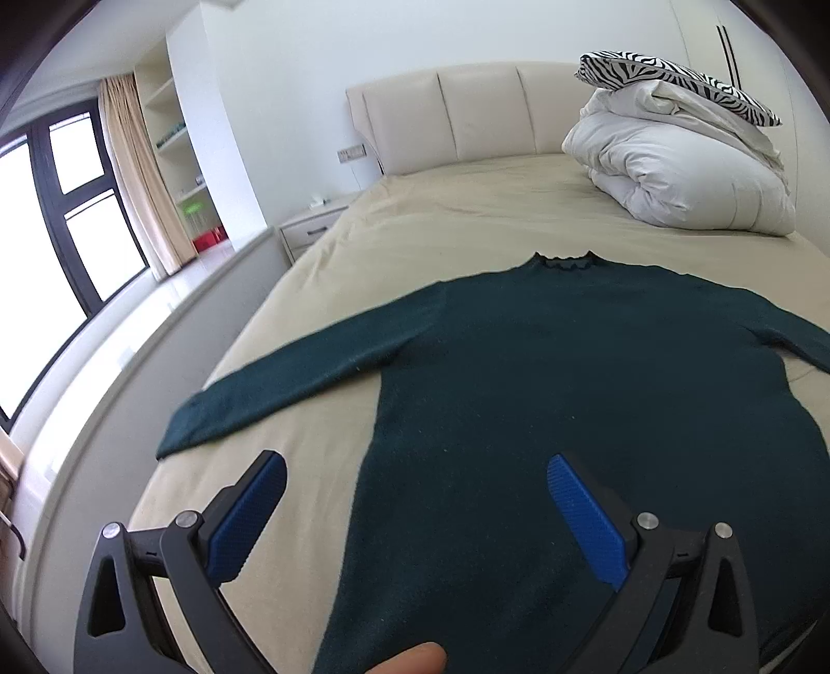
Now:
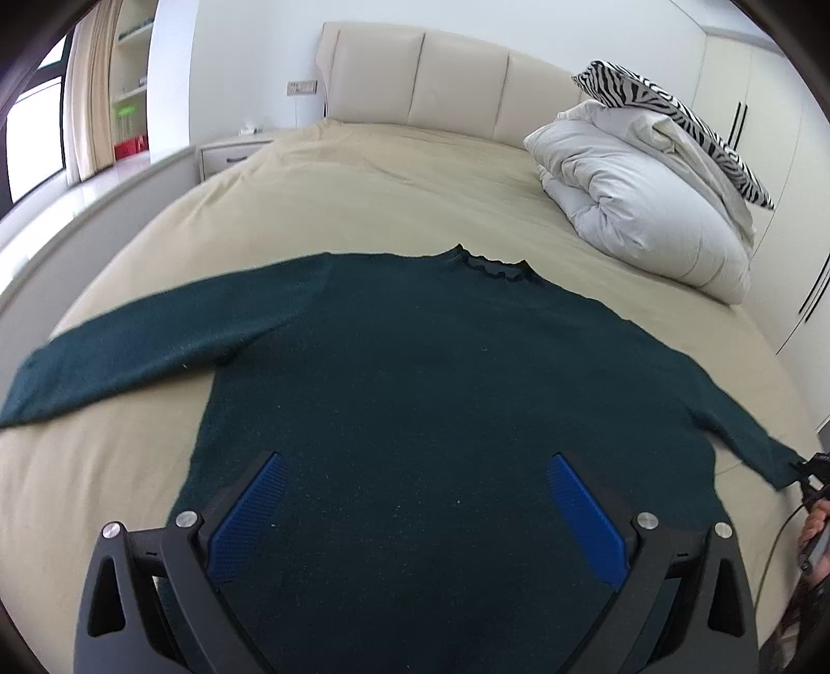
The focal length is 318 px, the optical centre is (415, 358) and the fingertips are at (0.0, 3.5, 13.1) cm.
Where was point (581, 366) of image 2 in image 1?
[650, 316]
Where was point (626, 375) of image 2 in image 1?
[690, 315]
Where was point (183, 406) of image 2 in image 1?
[360, 396]
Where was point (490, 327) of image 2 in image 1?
[574, 304]
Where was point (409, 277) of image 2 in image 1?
[506, 285]
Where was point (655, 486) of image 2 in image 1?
[732, 393]
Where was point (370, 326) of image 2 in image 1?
[487, 321]
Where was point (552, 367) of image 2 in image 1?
[627, 321]
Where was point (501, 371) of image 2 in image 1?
[588, 331]
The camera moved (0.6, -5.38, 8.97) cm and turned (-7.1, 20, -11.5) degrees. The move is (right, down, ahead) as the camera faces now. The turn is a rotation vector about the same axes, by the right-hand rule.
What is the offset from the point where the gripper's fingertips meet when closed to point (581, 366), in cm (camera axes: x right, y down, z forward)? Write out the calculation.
Match in image 1: (650, 316)
Lens distortion: too large to triangulate
Estimated depth ≈ 27.5 cm
Right of the camera ≈ 15.9 cm
Down from the camera ≈ 0.8 cm
Offset = (right, down, depth) − fingertips = (15.9, 0.8, 27.5) − (0.0, 3.5, 13.1) = (15.9, -2.7, 14.4) cm
Between the fingers? no
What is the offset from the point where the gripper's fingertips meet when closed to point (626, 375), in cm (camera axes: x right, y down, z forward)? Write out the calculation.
Match in image 1: (690, 315)
Lens distortion: too large to triangulate
Estimated depth ≈ 28.1 cm
Right of the camera ≈ 22.1 cm
Down from the camera ≈ 1.7 cm
Offset = (right, down, depth) − fingertips = (22.1, 1.7, 28.1) − (0.0, 3.5, 13.1) = (22.1, -1.8, 15.0) cm
Between the fingers? no
